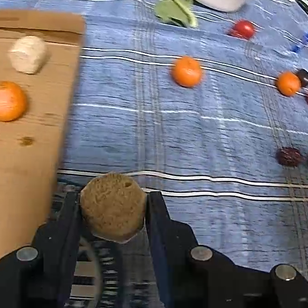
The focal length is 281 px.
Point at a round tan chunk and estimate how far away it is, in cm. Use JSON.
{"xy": [112, 213], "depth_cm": 10.5}
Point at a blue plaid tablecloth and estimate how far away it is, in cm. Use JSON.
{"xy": [162, 129], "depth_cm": 25.0}
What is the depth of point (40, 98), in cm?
25.5
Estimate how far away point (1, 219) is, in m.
0.18
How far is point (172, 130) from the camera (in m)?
0.25
